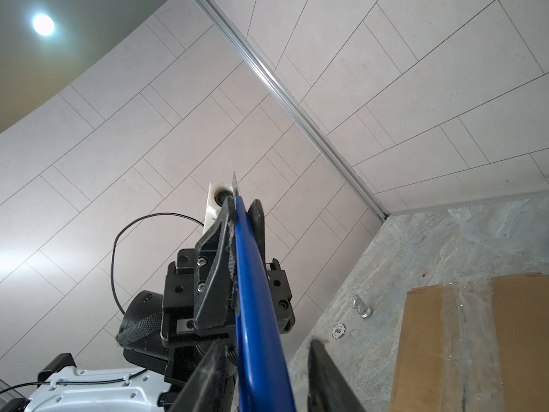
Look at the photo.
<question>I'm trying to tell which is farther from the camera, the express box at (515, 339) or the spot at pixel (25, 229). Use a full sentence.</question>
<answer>In this photo, of the express box at (515, 339) and the spot at pixel (25, 229), the more distant one is the spot at pixel (25, 229).</answer>
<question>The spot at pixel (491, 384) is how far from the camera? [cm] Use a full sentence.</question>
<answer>From where the picture was taken, the spot at pixel (491, 384) is about 18.7 centimetres away.</answer>
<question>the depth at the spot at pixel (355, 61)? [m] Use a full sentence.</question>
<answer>In camera coordinates, the spot at pixel (355, 61) has a depth of 0.570 metres.</answer>
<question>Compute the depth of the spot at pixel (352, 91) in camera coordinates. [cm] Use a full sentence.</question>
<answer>The depth of the spot at pixel (352, 91) is 62.7 centimetres.</answer>
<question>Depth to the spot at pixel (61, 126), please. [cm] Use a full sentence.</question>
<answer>The spot at pixel (61, 126) sits 60.2 centimetres from the camera.</answer>
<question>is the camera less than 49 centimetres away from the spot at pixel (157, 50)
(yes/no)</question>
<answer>No</answer>
